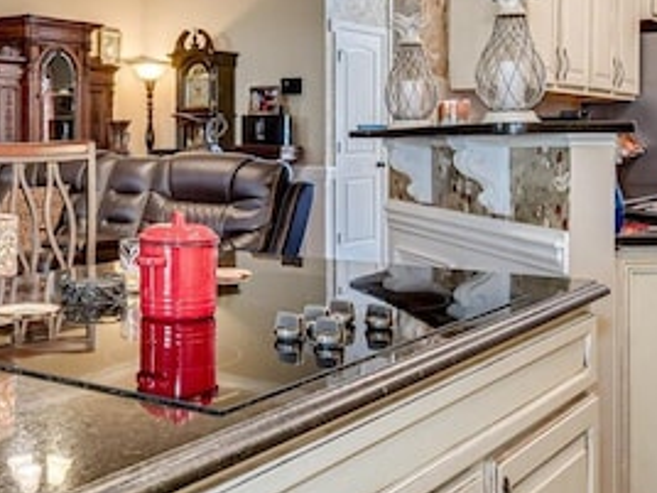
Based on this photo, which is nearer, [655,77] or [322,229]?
[655,77]

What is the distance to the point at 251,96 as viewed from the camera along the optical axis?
24.9ft

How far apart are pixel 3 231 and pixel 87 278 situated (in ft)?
1.31

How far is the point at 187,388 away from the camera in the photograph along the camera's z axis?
1057 mm

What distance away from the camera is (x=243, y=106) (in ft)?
25.1

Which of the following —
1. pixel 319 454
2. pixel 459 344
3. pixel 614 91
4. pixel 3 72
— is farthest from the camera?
pixel 3 72

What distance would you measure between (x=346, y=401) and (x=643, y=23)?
472cm

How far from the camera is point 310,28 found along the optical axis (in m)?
7.31

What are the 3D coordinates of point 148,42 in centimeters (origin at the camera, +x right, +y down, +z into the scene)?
(-154, -174, 815)

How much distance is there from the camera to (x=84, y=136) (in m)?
7.09

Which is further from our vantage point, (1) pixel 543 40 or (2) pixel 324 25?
(2) pixel 324 25

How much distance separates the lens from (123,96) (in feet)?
25.9

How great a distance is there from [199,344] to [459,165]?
1.84 meters

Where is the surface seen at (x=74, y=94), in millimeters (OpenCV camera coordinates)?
(-1850, -1104, 6934)

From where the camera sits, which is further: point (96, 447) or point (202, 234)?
point (202, 234)

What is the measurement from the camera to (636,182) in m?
5.29

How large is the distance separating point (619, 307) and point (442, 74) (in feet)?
4.77

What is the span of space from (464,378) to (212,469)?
0.57m

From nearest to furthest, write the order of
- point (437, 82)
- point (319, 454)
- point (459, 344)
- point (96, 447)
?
point (96, 447) < point (319, 454) < point (459, 344) < point (437, 82)

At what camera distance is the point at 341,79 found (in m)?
6.90

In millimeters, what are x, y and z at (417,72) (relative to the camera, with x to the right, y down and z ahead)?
(300, -592, 3329)

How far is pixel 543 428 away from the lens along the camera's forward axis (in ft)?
5.41

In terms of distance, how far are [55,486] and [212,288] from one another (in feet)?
2.10
